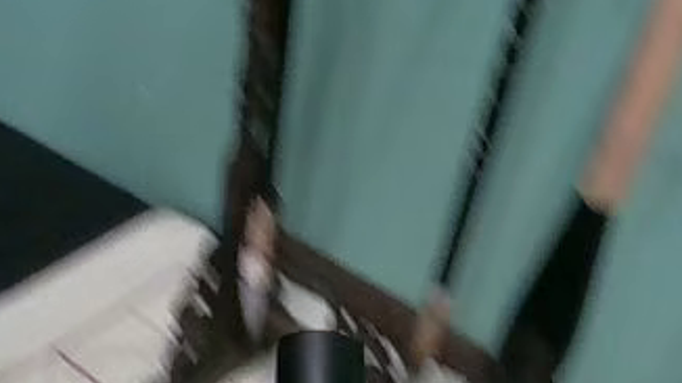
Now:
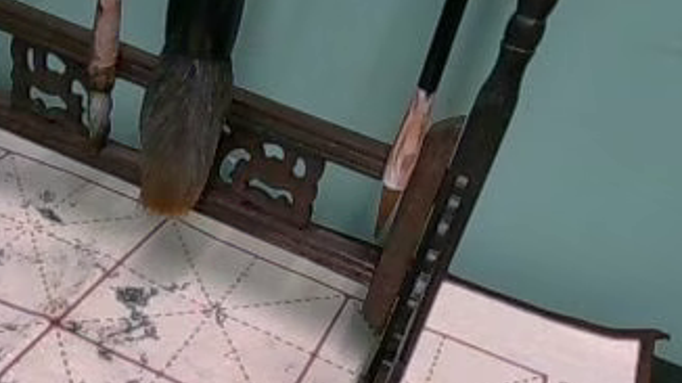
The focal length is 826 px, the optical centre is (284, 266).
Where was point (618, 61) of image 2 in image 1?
out of view
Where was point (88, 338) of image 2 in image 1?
out of view
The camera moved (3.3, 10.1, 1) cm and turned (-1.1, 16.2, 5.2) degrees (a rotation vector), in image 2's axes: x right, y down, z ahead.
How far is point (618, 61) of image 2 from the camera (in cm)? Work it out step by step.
Match in image 1: out of view, so can't triangulate
Depth ≈ 35.4 cm
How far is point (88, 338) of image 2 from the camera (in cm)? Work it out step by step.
Match in image 1: out of view, so can't triangulate
Depth ≈ 33.4 cm
